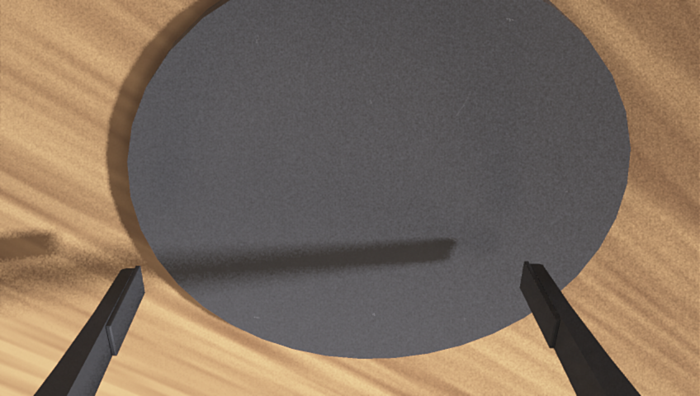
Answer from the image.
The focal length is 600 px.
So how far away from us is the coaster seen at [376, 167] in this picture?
Its depth is about 117 millimeters.
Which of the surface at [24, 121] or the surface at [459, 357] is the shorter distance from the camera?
Should be the surface at [24, 121].
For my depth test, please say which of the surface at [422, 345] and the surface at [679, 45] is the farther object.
The surface at [422, 345], I'd say.
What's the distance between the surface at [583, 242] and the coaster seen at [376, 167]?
About 49 millimeters apart.
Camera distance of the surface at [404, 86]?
That's 106 millimeters.
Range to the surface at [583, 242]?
That's 130 millimeters.
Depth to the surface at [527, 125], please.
About 111 millimeters from the camera.
